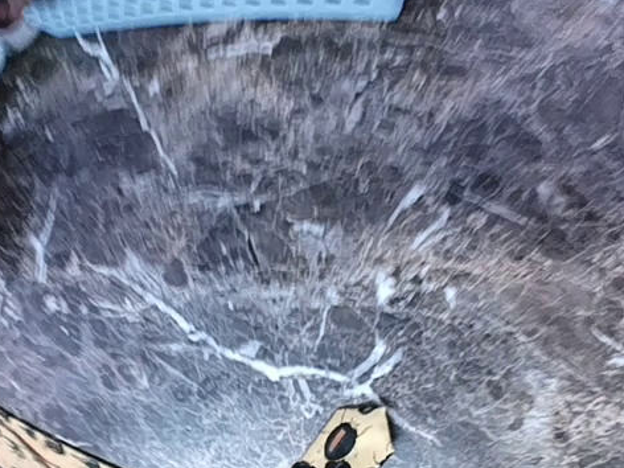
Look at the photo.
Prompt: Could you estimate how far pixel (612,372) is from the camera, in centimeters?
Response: 16.9 cm

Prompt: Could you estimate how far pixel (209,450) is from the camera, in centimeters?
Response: 22.7 cm

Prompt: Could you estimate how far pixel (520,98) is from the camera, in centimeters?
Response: 19.4 cm

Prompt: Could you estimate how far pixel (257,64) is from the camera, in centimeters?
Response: 24.0 cm

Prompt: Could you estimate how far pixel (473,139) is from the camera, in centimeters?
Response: 20.0 cm

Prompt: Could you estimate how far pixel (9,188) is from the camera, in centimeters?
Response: 30.1 cm

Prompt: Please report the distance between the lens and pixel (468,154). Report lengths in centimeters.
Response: 20.0 cm

